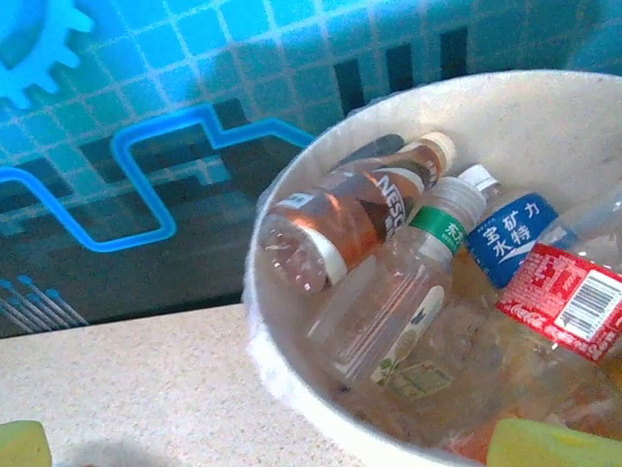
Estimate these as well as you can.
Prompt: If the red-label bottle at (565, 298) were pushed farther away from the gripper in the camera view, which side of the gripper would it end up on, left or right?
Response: right

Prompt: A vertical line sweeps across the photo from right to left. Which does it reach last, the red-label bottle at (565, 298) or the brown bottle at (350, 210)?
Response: the brown bottle

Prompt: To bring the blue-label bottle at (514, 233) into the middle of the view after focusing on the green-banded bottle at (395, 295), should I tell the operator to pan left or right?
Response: right

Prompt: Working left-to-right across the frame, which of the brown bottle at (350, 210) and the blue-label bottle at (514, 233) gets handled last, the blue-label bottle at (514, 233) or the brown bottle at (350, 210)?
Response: the blue-label bottle

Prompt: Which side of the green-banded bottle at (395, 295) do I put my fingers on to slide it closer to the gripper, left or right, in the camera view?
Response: right

